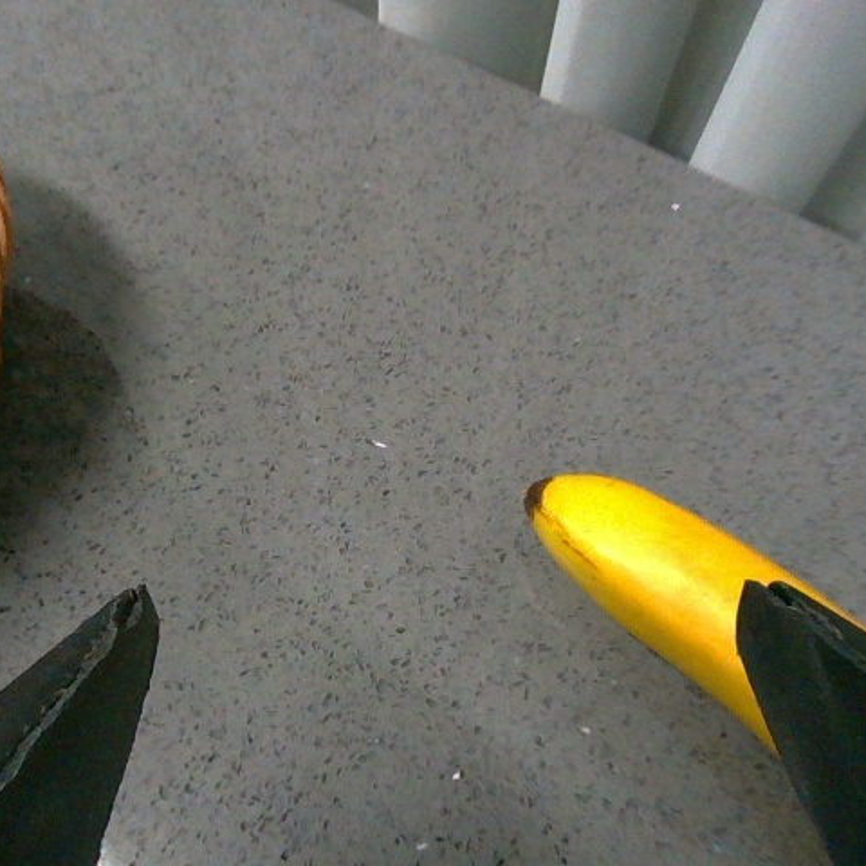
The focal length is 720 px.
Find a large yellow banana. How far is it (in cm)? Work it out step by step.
Pixel: (657, 567)
Endpoints: (638, 637), (718, 528)
Apparent size = √((718 - 638)² + (637 - 528)²) = 135 px
True size ≈ 3.6 cm
Distance = focal length · true size / apparent size = 720 · 3.6 / 135 = 19.2 cm
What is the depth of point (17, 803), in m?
0.067
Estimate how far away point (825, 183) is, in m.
0.312
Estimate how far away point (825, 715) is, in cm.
8.4
